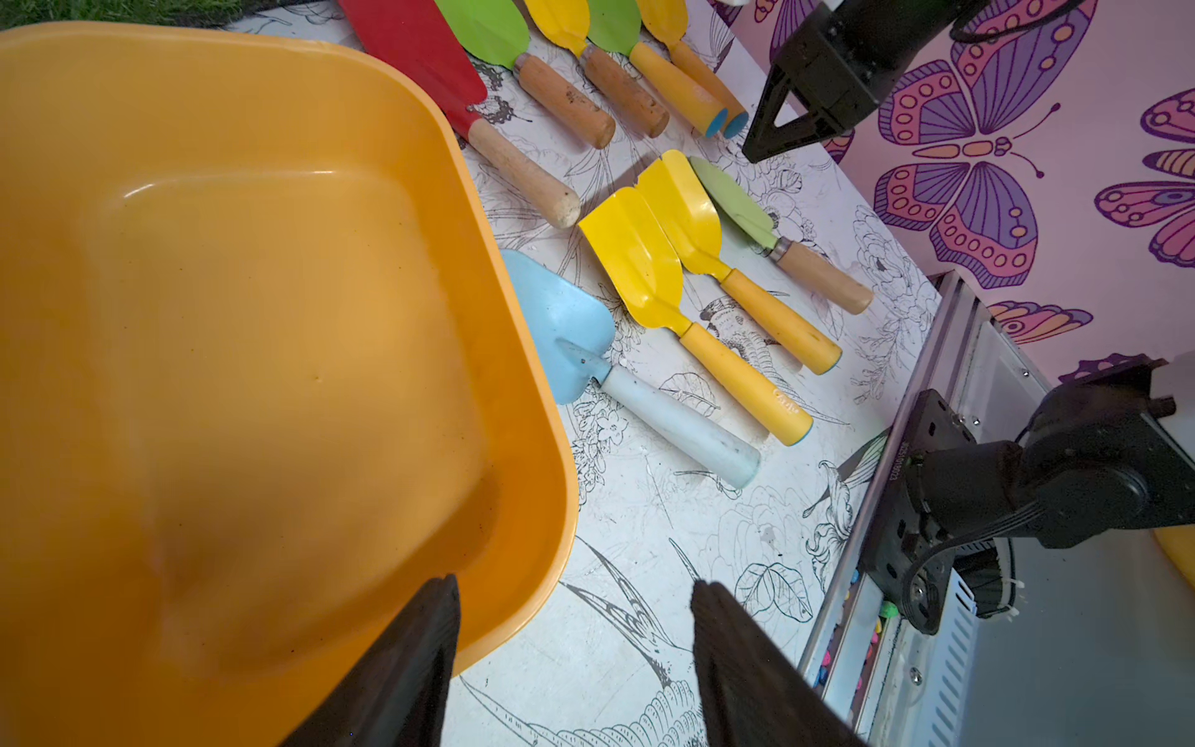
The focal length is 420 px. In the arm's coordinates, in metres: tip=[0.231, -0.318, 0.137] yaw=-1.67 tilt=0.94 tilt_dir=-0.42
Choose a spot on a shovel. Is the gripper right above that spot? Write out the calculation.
Shovel: at (628, 239)
Where the gripper would land: (498, 586)
Gap right in the picture ~ 0.078 m
Gap up in the picture ~ 0.192 m
Picture right, in the arm's axes = (cos(yaw), sin(yaw)) = (cos(-1.67), sin(-1.67)) = (-0.099, -0.995)
Picture up, in the arm's axes = (-sin(yaw), cos(yaw)) = (0.995, -0.099)
Move = gap right * picture right + gap up * picture up = 0.078 * (-0.099, -0.995) + 0.192 * (0.995, -0.099) = (0.183, -0.097) m
Goal = tip + move = (0.231, -0.318) + (0.183, -0.097) = (0.414, -0.415) m
Length of the move = sqrt(0.183**2 + (-0.097)**2) = 0.207 m
Lined up (within 0.02 m)? 0.207 >= 0.02, so no
